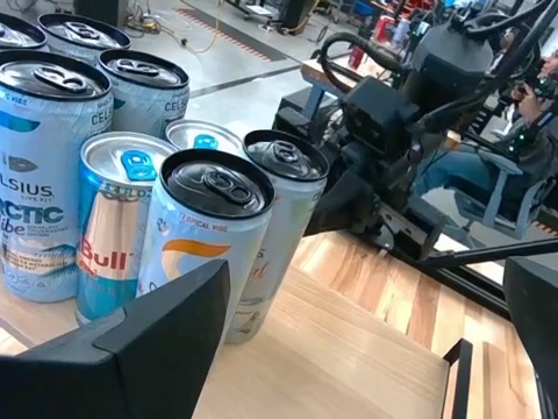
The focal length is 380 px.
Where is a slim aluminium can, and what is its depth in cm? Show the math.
Pixel: (213, 191)
Opposite edges: (149, 217), (253, 257)
Apparent size = √((253 - 149)² + (257 - 217)²) = 111 px
True size ≈ 5.0 cm
Distance from the camera = focal length × true size / apparent size = 380 × 5.0 / 111 = 17.1 cm
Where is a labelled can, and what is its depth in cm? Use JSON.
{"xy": [47, 100], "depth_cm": 17.8}
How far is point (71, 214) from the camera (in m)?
0.219
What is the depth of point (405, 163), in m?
0.324
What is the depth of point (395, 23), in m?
2.045
